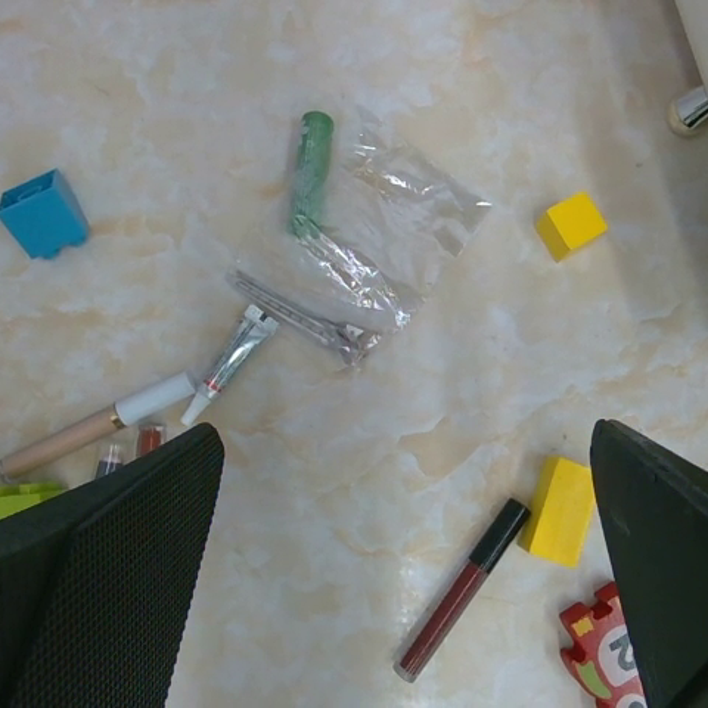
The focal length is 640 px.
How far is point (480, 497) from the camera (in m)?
0.337
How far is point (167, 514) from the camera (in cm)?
11.3
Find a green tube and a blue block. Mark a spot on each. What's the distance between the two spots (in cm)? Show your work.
Green tube: at (314, 124), depth ≈ 34.6 cm
Blue block: at (42, 214), depth ≈ 32.2 cm
Difference in the image plane ≈ 14.6 cm
Depth difference = 34.6 − 32.2 = 2.4 cm
Total distance = √(difference in the image plane² + depth difference²) = √(14.6² + 2.4²) = 14.8 cm
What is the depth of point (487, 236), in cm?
35.9
